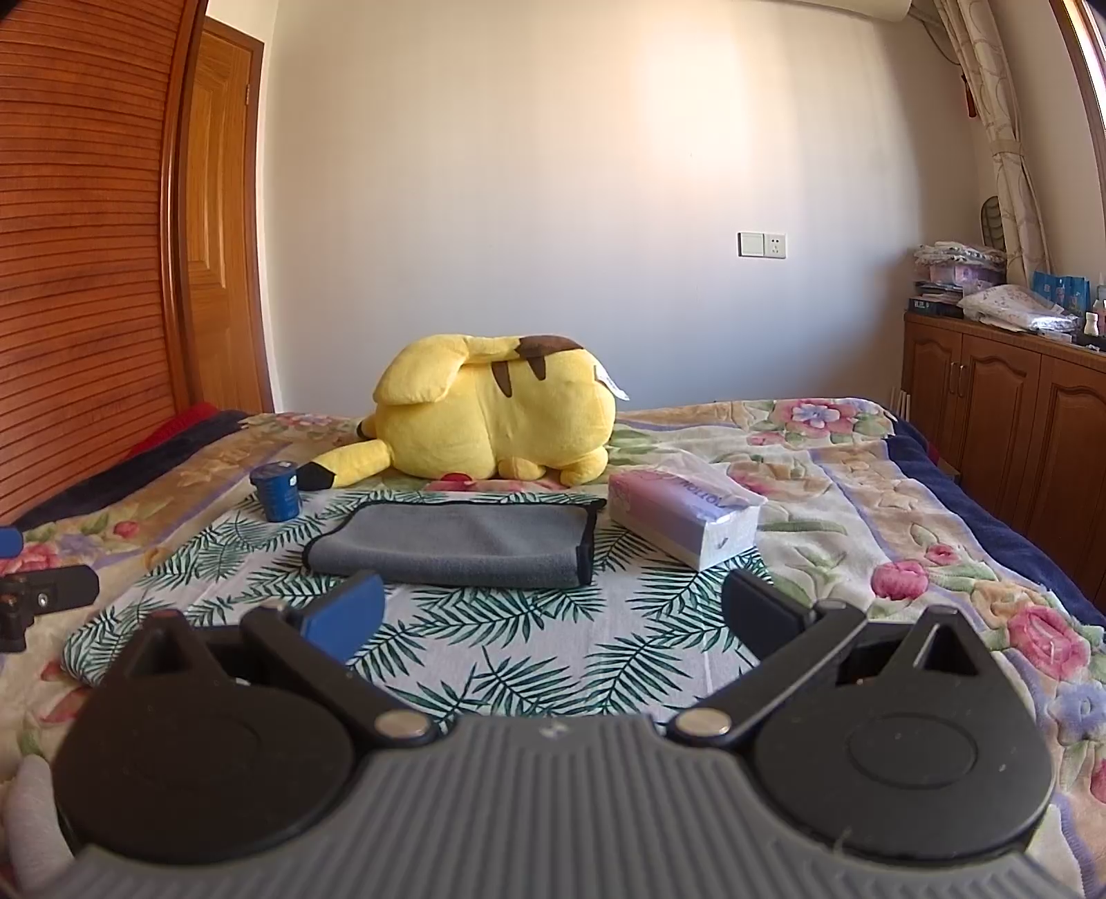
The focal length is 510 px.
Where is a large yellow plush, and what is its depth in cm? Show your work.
Position in the image: (477, 407)
Edges: (456, 334), (458, 472)
Size in the image = √((458 − 456)² + (472 − 334)²) = 138 px
Real size ≈ 21.6 cm
Distance from the camera = focal length × real size / size in the image = 510 × 21.6 / 138 = 79.8 cm
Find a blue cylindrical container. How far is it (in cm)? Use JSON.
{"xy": [274, 478], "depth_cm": 58.4}
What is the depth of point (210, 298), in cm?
149.4
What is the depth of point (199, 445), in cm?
83.1
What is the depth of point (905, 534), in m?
0.540
